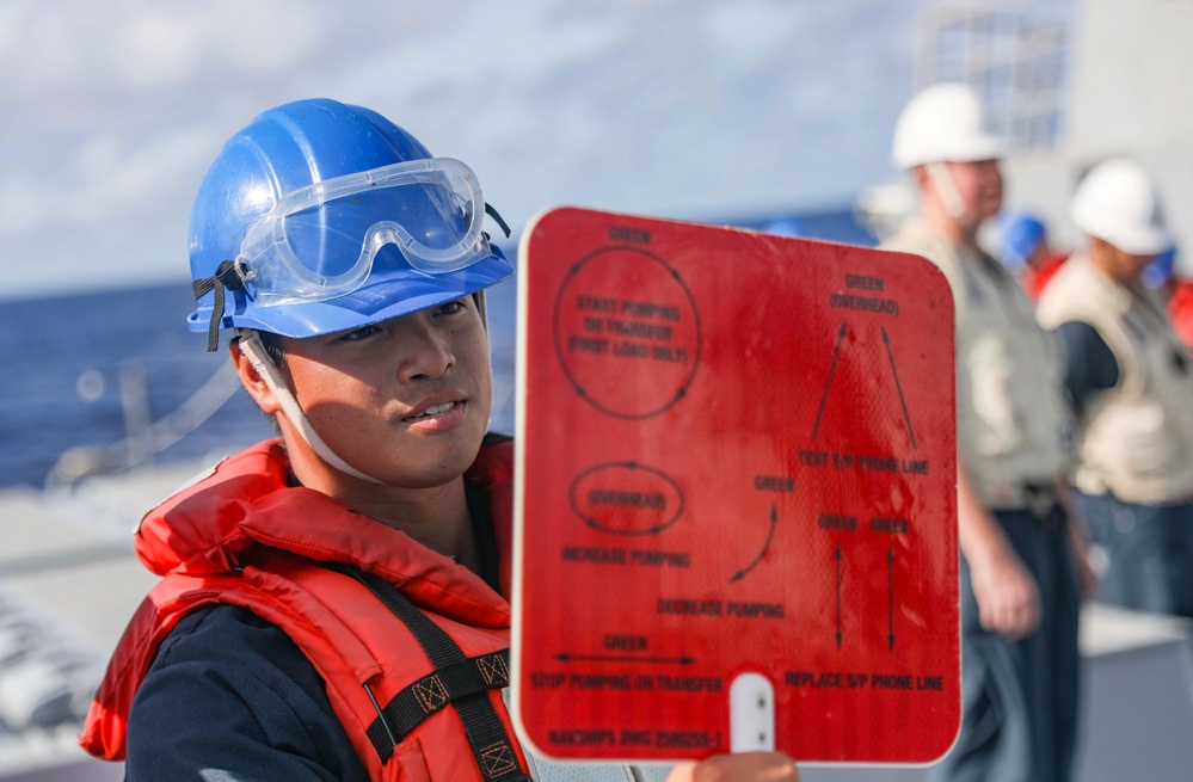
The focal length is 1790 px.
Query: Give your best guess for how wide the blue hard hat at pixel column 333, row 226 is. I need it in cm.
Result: 24cm
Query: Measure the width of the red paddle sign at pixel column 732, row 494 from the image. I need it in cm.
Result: My estimate is 29cm.
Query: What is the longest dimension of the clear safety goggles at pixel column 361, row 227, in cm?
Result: About 20cm, I think.
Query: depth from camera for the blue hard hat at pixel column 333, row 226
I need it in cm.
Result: Roughly 137cm.
